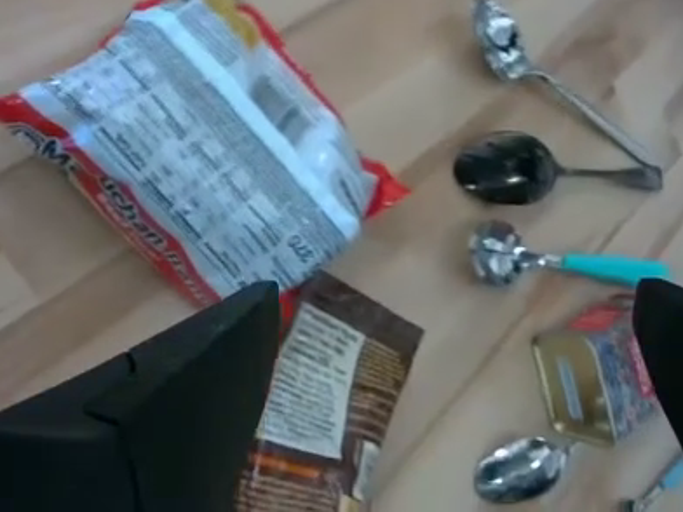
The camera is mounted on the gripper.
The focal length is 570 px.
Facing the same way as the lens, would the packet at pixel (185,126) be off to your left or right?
left
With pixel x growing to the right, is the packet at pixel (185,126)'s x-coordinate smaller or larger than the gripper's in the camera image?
smaller
